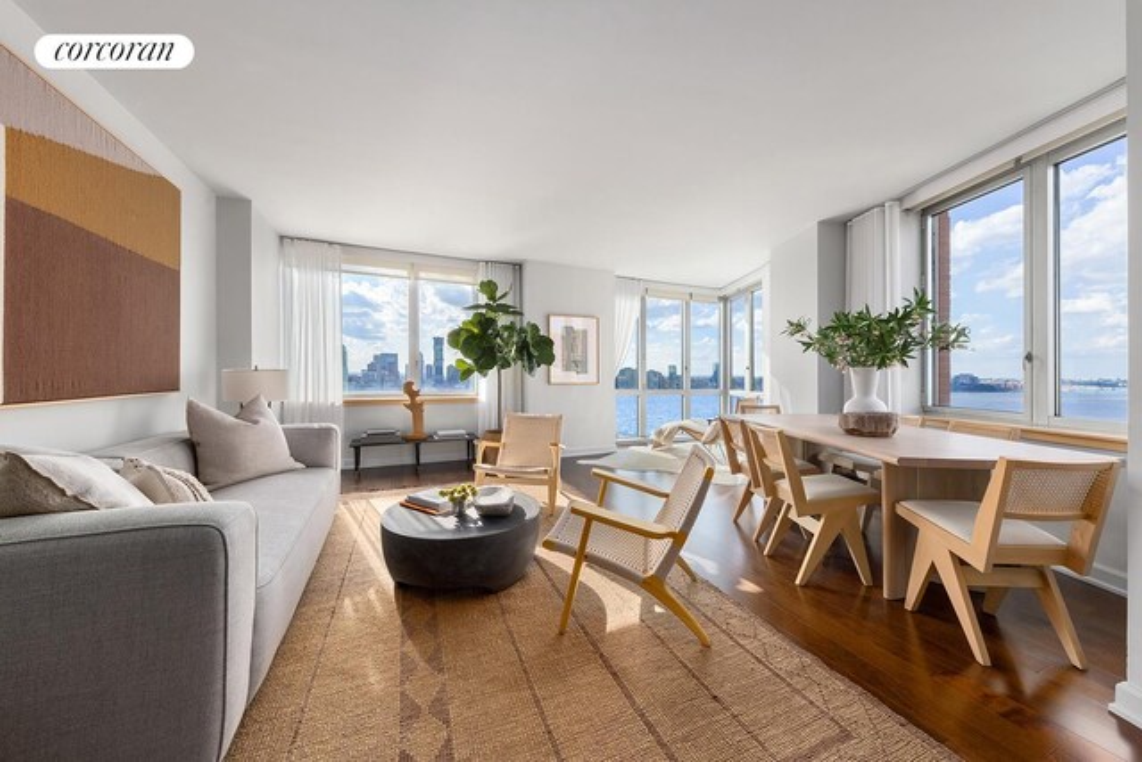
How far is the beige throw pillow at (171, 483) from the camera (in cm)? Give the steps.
Edge pixels: (120, 472), (212, 497)
Real size: about 33.7 cm
Apparent size = sqrt((212 - 120)^2 + (497 - 472)^2) = 95 px
Focal length: about 440 px
Depth = focal length * real size / apparent size = 440 * 33.7 / 95 = 156.1 cm
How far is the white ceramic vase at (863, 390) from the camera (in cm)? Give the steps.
Edge pixels: (842, 409), (889, 409)
Real size: about 27.6 cm
Apparent size = 889 - 842 = 47 px
Depth = focal length * real size / apparent size = 440 * 27.6 / 47 = 258.4 cm
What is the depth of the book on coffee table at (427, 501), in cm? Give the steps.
Edge pixels: (400, 501), (453, 509)
Real size: about 28.7 cm
Apparent size = sqrt((453 - 400)^2 + (509 - 501)^2) = 54 px
Depth = focal length * real size / apparent size = 440 * 28.7 / 54 = 233.9 cm
